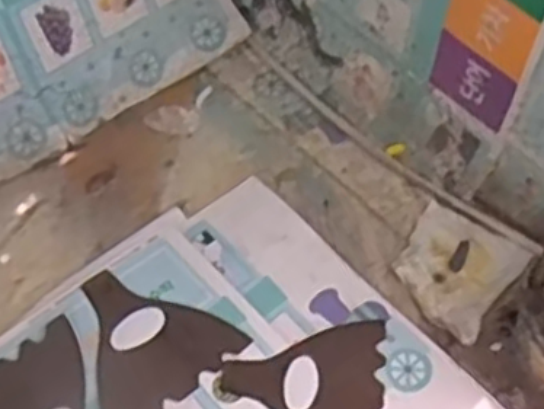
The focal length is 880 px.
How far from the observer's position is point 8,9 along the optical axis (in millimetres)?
783

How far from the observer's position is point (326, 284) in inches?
30.91

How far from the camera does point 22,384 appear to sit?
717mm

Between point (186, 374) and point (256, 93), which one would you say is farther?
point (256, 93)

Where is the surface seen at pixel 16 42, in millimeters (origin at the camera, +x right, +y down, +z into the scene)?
(-228, -144, 799)

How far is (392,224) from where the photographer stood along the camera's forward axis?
82.5 centimetres

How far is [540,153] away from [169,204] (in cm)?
34.0

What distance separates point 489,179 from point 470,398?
0.21 meters

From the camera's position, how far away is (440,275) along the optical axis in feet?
2.59

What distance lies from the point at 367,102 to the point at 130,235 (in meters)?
0.27

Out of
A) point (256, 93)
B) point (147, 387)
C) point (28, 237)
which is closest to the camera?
point (147, 387)

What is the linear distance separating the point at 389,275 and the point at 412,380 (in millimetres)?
103

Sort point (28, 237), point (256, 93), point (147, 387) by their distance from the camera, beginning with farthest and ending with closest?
point (256, 93)
point (28, 237)
point (147, 387)

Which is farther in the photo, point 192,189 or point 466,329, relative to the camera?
point 192,189

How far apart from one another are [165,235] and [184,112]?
152 millimetres

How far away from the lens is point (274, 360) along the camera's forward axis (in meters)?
0.74

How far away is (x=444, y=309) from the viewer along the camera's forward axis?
2.539 feet

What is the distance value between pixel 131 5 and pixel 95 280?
27.6 centimetres

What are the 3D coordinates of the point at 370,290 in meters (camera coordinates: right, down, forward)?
(0.089, 0.077, 0.788)

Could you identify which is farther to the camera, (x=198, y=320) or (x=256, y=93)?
(x=256, y=93)

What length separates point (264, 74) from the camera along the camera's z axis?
91.6cm

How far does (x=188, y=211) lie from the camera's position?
0.82 meters

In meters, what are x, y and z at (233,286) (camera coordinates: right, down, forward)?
(-0.034, 0.072, 0.777)
